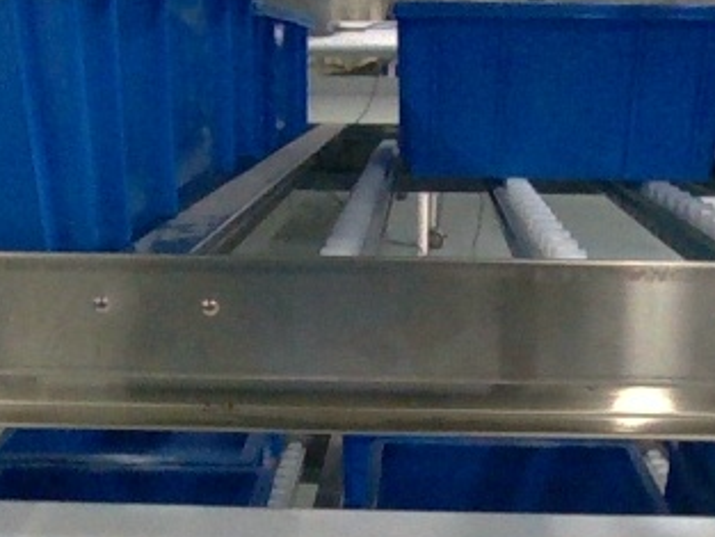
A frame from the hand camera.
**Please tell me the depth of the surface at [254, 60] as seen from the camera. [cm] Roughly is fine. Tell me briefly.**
The surface at [254, 60] has a depth from the camera of 89 centimetres.

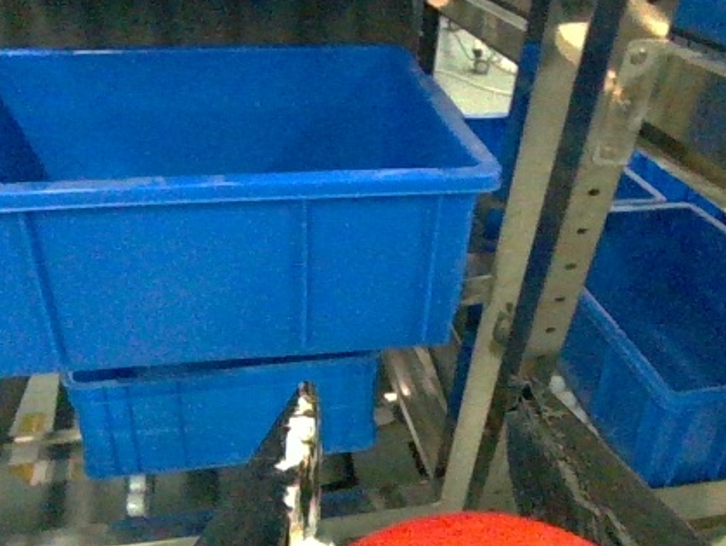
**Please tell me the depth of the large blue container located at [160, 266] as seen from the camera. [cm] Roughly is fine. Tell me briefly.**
The large blue container located at [160, 266] has a depth from the camera of 49 centimetres.

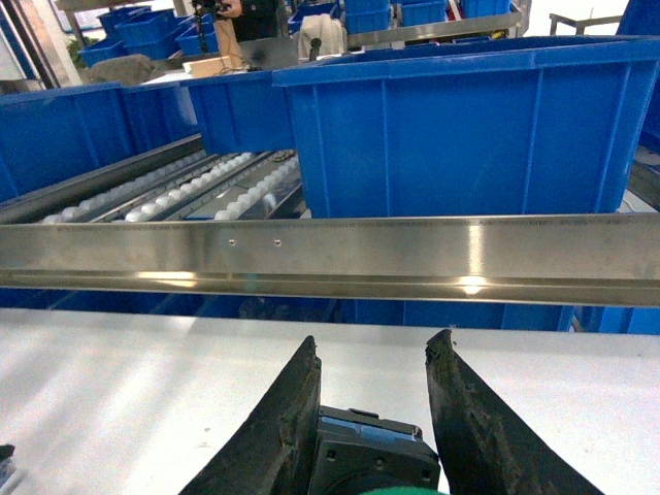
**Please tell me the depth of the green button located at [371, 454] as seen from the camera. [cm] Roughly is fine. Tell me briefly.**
The green button located at [371, 454] has a depth from the camera of 10 centimetres.

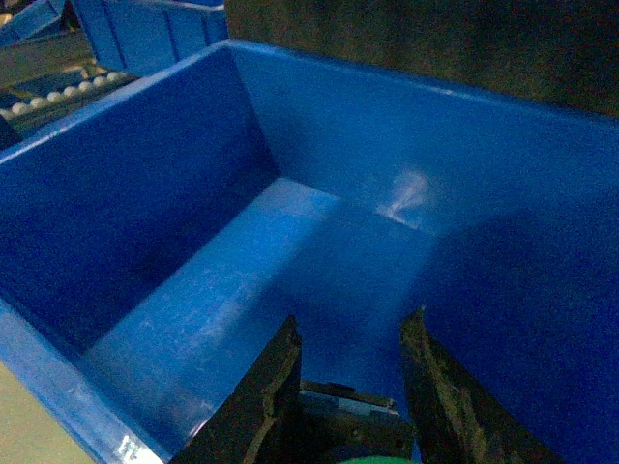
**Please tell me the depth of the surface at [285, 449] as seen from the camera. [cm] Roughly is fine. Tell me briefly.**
The surface at [285, 449] has a depth from the camera of 8 centimetres.

